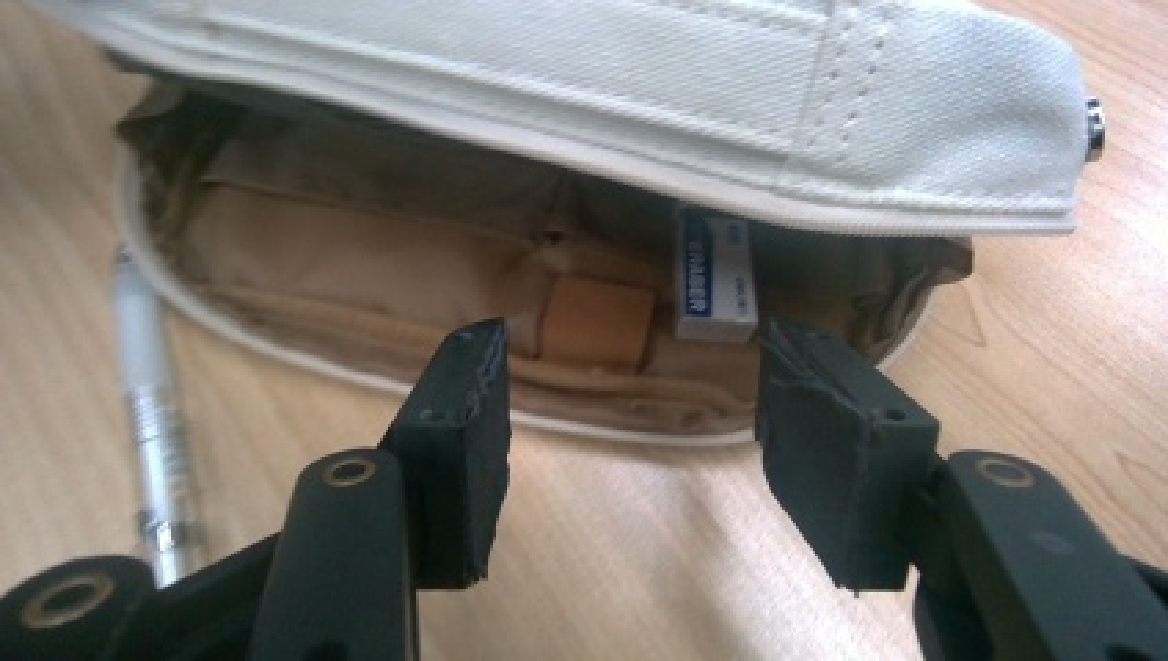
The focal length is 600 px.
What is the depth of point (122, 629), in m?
0.05
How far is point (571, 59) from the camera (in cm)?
10.2
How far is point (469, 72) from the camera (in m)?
0.11
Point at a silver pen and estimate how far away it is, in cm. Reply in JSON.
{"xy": [144, 400], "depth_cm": 16.1}
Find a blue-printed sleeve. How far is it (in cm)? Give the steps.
Location: (714, 276)
Opposite edges: (676, 272), (753, 272)
Size in the image = 753 − 676 = 77 px
Real size ≈ 2.0 cm
Distance from the camera = focal length × real size / size in the image = 600 × 2.0 / 77 = 15.6 cm
